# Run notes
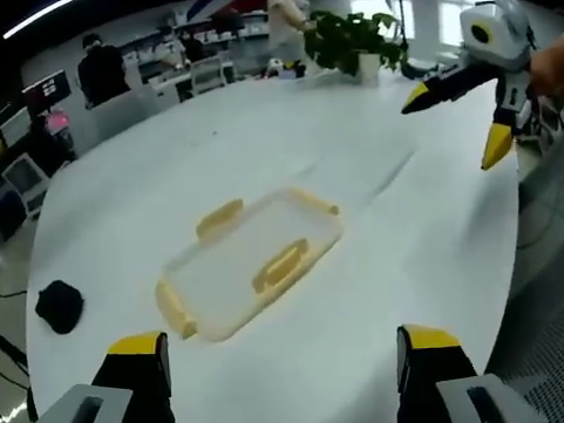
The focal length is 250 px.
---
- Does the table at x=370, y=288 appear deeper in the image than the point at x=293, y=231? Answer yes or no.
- No
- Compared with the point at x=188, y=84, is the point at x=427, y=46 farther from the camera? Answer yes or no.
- Yes
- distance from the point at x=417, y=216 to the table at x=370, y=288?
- 4.4 inches
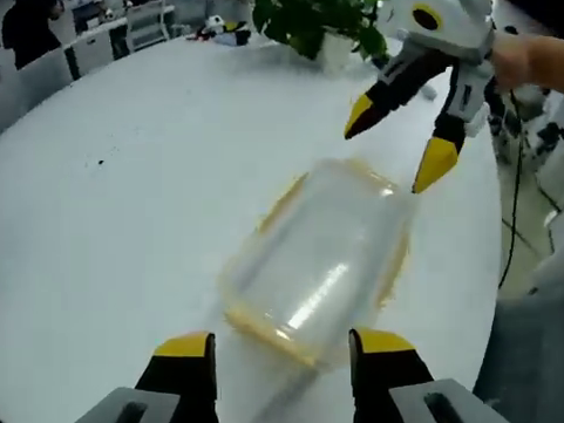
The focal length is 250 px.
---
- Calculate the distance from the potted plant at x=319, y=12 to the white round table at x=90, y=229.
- 23.8 inches
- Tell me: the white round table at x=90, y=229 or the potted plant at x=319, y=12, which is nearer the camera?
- The white round table
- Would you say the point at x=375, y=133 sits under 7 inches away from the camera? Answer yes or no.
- No
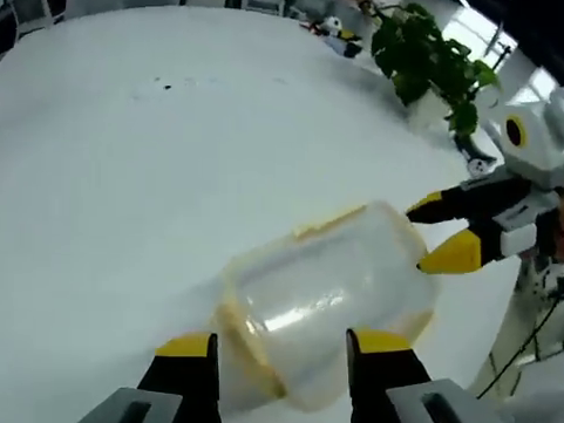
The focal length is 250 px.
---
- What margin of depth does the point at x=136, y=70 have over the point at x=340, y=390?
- 5.3 inches
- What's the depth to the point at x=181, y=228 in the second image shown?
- 10.1 inches
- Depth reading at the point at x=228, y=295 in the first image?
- 8.3 inches
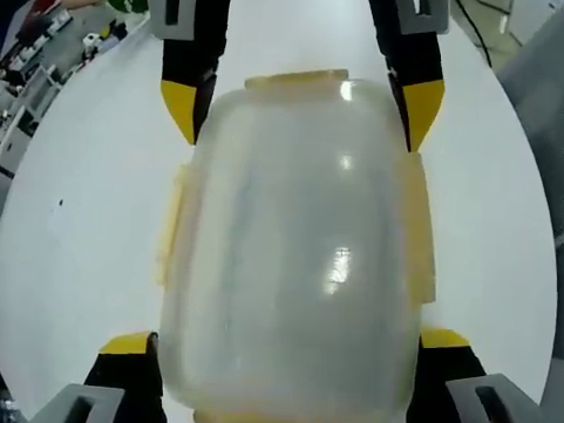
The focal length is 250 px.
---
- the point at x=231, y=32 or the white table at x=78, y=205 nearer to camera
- The white table at x=78, y=205
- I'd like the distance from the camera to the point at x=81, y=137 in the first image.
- 30.0 inches
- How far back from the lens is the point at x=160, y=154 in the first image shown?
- 20.3 inches
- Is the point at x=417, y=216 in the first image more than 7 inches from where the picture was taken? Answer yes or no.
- Yes
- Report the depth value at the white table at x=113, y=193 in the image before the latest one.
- 7.9 inches
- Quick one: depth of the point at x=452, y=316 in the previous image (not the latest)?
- 10.6 inches
